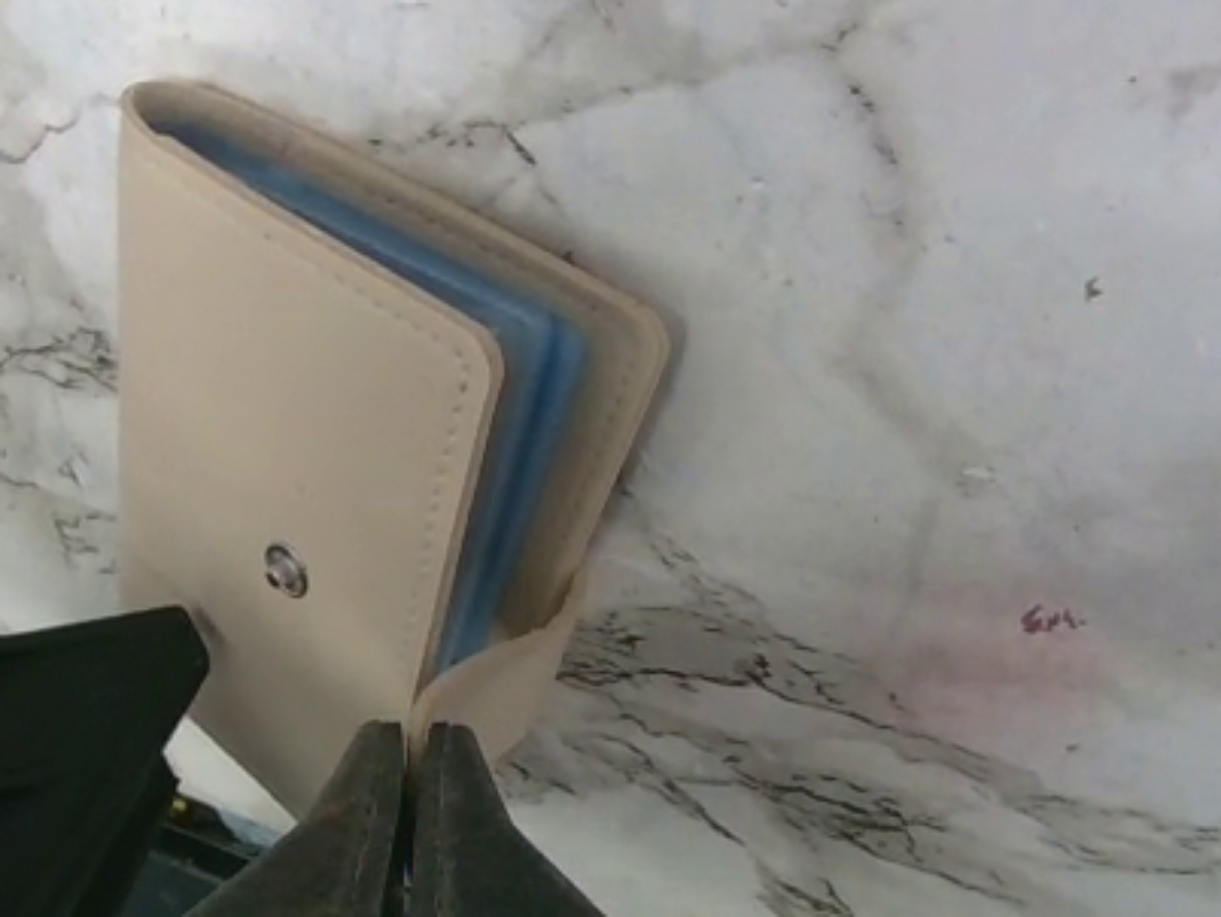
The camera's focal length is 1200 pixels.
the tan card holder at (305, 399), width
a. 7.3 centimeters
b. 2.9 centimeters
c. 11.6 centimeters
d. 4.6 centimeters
a
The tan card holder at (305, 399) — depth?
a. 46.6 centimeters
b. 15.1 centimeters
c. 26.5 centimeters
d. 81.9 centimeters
b
